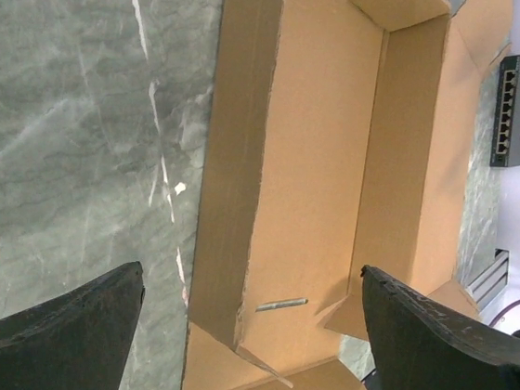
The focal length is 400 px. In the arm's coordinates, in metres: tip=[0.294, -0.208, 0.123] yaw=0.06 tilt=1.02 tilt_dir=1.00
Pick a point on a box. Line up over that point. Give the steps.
Box: pixel (348, 78)
Where the gripper would land: (122, 236)
Gap right in the image ≈ 0.199 m
Gap up in the image ≈ 0.118 m
Image right, in the arm's axes = (cos(yaw), sin(yaw)) = (cos(0.06), sin(0.06)) = (0.998, 0.060)
Image up, in the arm's axes = (-sin(yaw), cos(yaw)) = (-0.060, 0.998)
Move = gap right × image right + gap up × image up = 0.199 × (0.998, 0.060) + 0.118 × (-0.060, 0.998) = (0.192, 0.130) m
Goal = tip + move = (0.294, -0.208) + (0.192, 0.130) = (0.486, -0.078) m
Distance to move = √(0.192² + 0.130²) = 0.232 m
Already lined up (within 0.02 m)? 0.232 ≥ 0.02, so no
